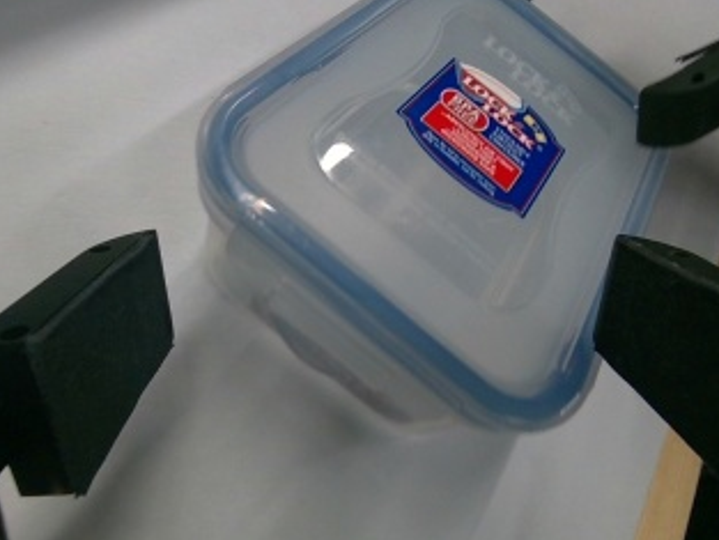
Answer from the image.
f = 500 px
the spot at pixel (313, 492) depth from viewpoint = 12.0 cm.
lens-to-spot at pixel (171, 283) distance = 12.9 cm.
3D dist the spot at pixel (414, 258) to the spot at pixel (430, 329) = 1.5 cm.
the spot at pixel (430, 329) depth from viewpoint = 9.4 cm.
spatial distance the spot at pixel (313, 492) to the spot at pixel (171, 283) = 6.4 cm.
